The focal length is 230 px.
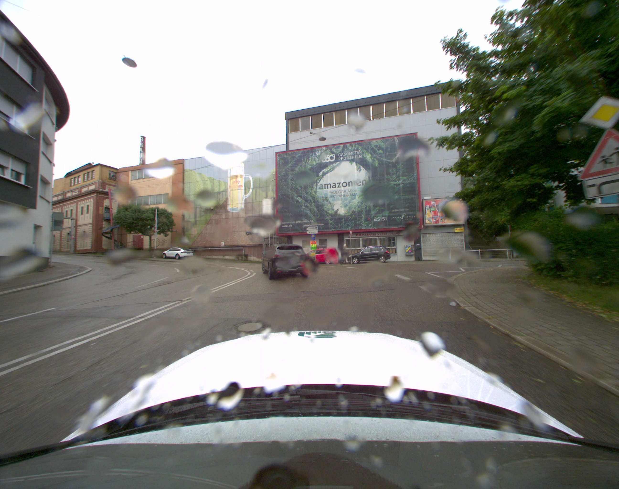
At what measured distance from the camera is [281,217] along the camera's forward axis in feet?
89.4

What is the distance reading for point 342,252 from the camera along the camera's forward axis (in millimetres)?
22513

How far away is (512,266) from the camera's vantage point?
11618mm

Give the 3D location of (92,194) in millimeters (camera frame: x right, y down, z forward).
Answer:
(-40681, -8813, 42512)

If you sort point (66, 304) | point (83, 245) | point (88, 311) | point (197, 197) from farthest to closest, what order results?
point (83, 245) → point (197, 197) → point (66, 304) → point (88, 311)

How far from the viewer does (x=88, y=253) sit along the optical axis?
42.1 metres

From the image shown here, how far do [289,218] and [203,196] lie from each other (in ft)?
69.8

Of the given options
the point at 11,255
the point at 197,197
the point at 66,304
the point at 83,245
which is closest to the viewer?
the point at 66,304

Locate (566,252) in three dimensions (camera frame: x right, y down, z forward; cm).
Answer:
(682, 25, 626)

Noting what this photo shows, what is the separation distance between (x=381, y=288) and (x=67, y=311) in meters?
8.66

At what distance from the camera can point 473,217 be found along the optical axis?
31.5 m

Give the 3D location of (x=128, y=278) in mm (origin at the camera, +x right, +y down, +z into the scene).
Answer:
(-10017, 1865, 12489)

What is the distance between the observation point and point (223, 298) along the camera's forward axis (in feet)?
22.1

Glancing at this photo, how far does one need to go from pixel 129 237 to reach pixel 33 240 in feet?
113

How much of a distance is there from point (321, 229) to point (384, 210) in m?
7.09

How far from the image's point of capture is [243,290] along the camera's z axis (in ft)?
25.7

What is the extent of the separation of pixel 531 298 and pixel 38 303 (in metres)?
13.7

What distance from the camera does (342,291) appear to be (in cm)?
738

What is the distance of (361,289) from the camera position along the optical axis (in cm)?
744

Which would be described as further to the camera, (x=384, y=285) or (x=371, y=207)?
(x=371, y=207)

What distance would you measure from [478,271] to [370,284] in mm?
5573

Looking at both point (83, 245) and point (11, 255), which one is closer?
point (11, 255)

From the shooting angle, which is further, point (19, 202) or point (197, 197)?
point (197, 197)
